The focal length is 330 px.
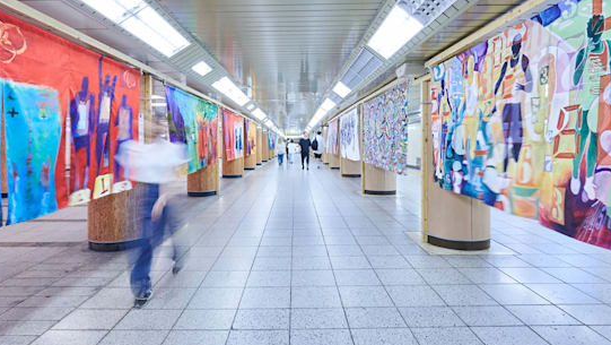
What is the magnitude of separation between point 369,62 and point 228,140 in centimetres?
556

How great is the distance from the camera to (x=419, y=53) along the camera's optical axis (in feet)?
16.2

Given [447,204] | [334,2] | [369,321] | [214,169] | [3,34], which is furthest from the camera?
[214,169]

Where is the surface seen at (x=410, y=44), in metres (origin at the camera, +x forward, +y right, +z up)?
(4.42, 1.40, 1.72)

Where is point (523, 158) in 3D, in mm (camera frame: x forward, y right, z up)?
(2636, 1667, 115)

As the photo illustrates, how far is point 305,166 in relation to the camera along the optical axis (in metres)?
19.6

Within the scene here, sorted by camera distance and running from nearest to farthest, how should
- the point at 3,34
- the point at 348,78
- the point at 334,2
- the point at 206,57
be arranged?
1. the point at 3,34
2. the point at 334,2
3. the point at 206,57
4. the point at 348,78

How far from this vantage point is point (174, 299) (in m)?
3.18

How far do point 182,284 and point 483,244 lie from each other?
389 cm

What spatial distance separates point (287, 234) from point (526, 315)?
3276 millimetres

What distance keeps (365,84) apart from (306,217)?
3.23 metres

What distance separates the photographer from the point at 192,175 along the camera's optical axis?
9.26 m

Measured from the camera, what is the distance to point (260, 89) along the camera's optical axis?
31.4 feet

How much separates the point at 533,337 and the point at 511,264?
1.69m

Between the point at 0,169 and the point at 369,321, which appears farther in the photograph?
the point at 369,321

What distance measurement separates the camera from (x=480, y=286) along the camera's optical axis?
355cm

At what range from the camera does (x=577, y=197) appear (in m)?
2.13

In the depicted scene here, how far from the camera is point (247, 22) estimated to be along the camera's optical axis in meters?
4.27

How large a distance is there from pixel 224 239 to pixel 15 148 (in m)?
3.18

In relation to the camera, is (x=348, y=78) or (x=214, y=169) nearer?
(x=348, y=78)

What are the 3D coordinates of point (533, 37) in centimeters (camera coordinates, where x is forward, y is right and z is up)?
(241, 163, 97)

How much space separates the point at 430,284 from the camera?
3.60 metres

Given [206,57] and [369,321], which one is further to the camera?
[206,57]
